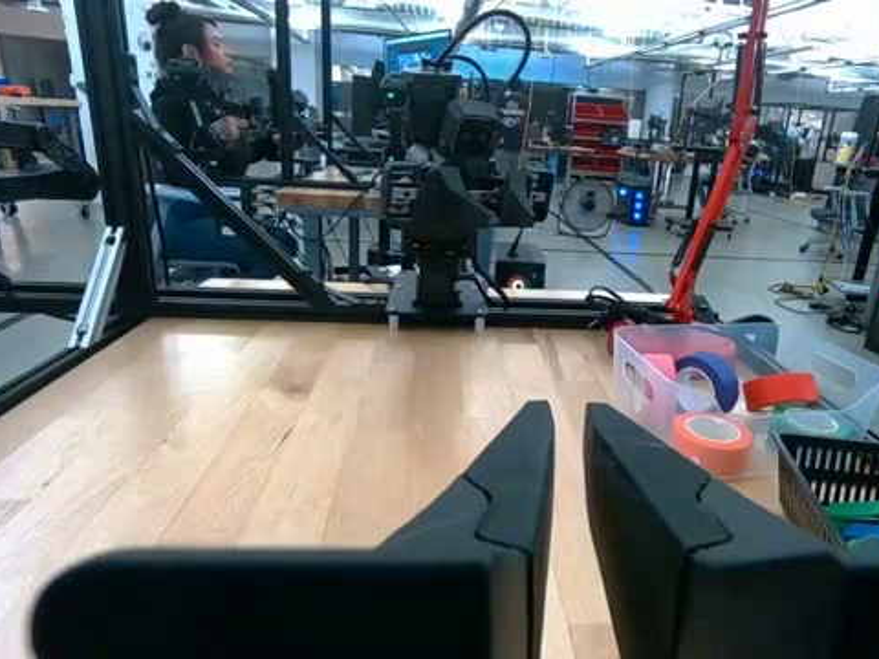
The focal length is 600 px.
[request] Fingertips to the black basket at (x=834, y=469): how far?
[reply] 15.3 inches
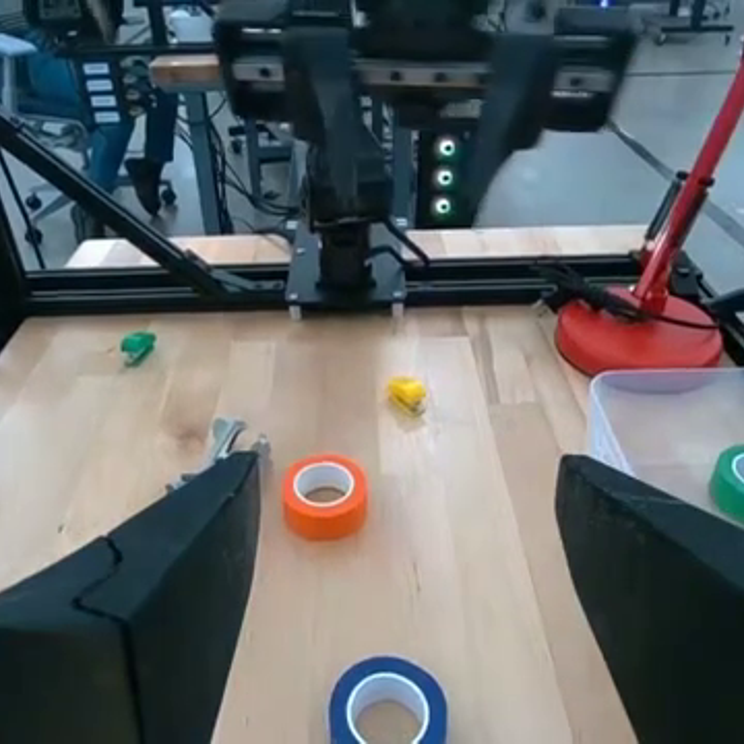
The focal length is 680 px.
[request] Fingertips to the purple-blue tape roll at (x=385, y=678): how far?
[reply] 11.5 inches
